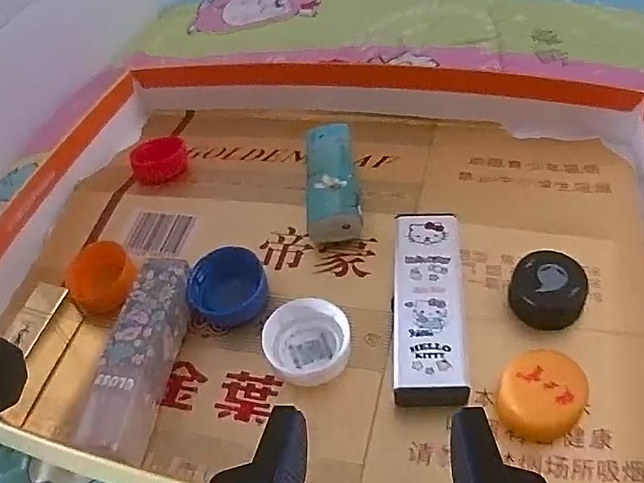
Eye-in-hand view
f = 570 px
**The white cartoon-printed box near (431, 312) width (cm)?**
2.5 cm

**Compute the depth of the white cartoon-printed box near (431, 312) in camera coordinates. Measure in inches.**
7.7 in

